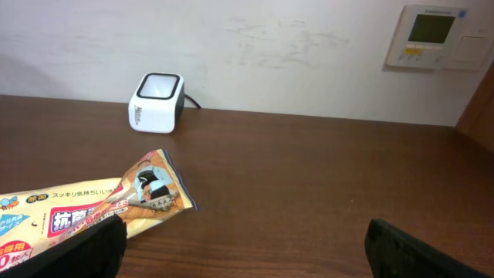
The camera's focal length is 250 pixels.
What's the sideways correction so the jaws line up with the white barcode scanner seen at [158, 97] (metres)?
Centering the tool tip on the white barcode scanner seen at [158, 97] calls for a sideways translation of 0.172 m left.
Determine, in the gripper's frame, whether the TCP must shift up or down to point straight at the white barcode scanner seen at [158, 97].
To aim directly at the white barcode scanner seen at [158, 97], the end effector must shift, in its own frame, down.
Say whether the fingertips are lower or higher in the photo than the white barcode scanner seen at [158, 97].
The fingertips are lower in the photo.
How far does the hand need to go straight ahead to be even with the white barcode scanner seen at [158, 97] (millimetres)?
In the pointing direction, the distance still to close between the jaws and the white barcode scanner seen at [158, 97] is 406 mm.
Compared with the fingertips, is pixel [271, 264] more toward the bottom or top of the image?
Pixel [271, 264] is closer to the bottom edge than the fingertips.
